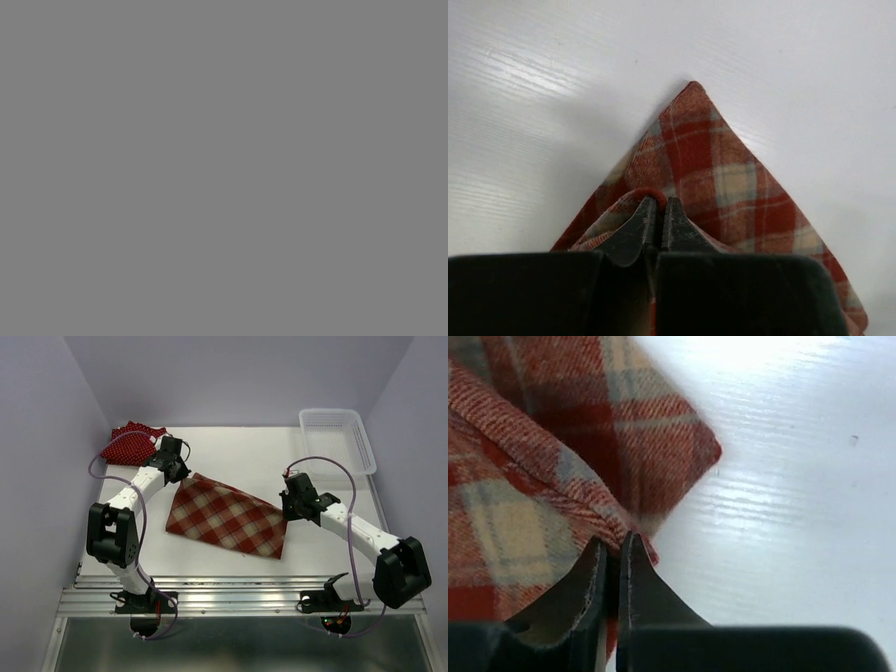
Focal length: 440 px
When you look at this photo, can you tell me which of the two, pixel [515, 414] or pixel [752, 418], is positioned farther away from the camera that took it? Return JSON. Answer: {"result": "pixel [752, 418]"}
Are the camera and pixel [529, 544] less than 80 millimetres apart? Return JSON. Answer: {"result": false}
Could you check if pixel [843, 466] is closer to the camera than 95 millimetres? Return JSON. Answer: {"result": false}
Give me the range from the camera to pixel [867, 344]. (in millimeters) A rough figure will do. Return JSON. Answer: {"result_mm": 187}
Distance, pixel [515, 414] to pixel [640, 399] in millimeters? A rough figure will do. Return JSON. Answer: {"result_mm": 56}
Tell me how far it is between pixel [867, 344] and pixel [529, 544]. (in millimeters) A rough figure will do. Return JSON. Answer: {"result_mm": 170}
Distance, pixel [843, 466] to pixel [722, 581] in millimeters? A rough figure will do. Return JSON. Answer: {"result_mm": 79}
